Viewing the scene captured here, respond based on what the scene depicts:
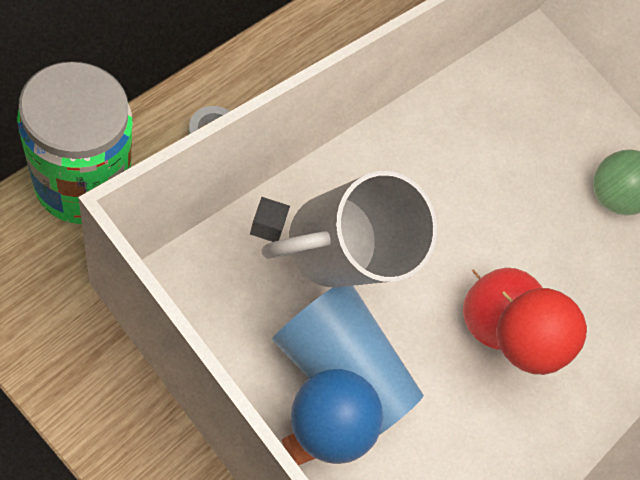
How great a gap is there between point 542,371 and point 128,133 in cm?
36.0

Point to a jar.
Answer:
(73, 134)

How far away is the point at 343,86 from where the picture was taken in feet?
1.948

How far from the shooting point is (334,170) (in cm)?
69.6

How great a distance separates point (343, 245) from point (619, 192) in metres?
0.375

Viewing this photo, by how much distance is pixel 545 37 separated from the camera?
32.66 inches

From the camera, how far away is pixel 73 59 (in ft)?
3.558

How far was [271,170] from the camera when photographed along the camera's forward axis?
25.81 inches

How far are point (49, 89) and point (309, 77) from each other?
0.605ft

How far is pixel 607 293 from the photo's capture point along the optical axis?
721 millimetres

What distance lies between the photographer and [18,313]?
0.578 meters

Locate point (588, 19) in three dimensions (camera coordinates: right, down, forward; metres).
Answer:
(0.297, -0.244, 0.802)

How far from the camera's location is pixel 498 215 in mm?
723

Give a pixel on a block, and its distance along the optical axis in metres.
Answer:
(269, 219), 0.506 metres

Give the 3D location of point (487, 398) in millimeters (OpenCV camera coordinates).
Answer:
(149, 141, 647)

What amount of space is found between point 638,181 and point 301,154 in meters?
0.328

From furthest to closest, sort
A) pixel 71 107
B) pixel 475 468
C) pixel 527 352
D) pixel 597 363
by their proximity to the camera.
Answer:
pixel 597 363 > pixel 475 468 > pixel 527 352 > pixel 71 107

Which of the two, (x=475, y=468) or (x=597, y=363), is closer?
(x=475, y=468)
